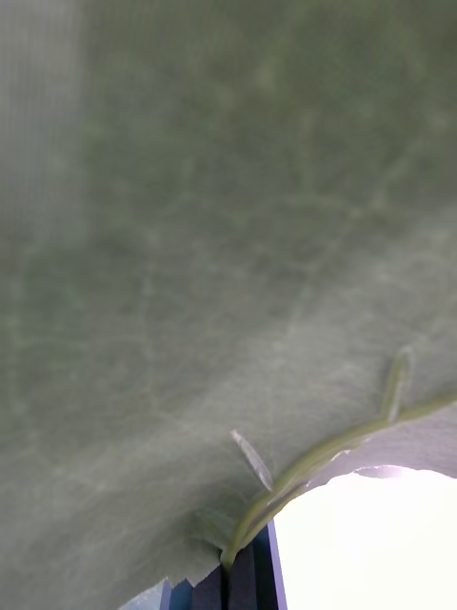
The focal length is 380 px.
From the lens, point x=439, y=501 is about 11.2 inches away.
